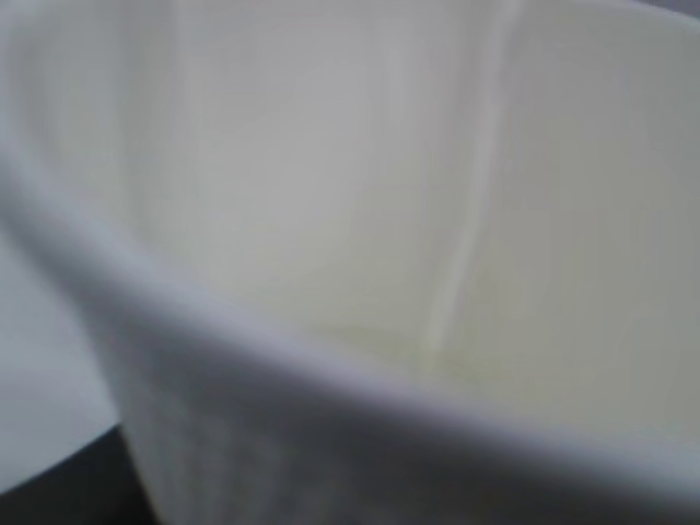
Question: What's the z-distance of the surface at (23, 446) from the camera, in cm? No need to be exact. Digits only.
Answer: 20

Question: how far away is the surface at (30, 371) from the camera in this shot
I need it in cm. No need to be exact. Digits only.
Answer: 23

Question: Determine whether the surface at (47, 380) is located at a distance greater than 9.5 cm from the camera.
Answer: Yes.

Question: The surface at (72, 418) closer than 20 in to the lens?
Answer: Yes.

